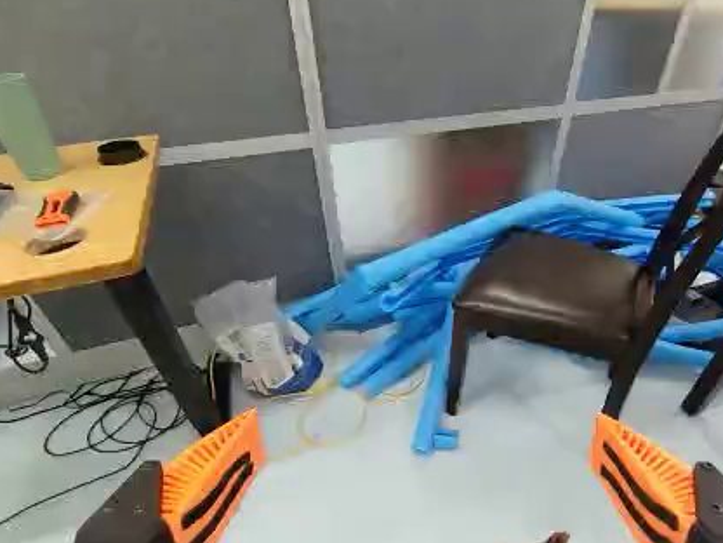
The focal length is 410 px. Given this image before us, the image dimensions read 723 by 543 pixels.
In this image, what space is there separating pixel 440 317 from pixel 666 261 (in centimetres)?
67.5

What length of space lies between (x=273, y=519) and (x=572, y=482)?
765 millimetres

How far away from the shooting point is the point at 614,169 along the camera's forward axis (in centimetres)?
162.8

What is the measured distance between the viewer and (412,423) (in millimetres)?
1167

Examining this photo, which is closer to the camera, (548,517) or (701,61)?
(548,517)

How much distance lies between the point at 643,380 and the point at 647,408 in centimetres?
12.2

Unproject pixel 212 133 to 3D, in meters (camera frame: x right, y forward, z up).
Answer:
(-0.358, 1.160, 0.331)

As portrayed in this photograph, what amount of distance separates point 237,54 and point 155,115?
0.773 feet

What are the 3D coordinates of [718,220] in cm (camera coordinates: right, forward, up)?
(59.6, 63.1, 9.1)

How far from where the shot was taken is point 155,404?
4.400 ft

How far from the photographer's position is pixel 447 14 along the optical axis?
122.7 centimetres

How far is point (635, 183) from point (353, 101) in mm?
1256

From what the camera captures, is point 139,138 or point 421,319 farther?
point 421,319

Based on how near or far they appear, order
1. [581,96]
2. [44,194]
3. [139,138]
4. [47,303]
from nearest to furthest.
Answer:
[44,194] < [139,138] < [47,303] < [581,96]

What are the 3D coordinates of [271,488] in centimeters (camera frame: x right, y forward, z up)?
(-23.4, 105.0, -56.2)

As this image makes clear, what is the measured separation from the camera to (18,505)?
1097 mm

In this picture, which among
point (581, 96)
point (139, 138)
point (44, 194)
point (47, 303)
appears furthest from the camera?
point (581, 96)

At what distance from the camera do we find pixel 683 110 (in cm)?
157.5

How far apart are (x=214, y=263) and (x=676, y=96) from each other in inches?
70.02

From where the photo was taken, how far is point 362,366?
4.298 ft

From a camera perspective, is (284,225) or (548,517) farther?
(284,225)

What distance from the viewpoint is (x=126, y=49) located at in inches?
40.28

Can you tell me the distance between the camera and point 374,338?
1481 mm
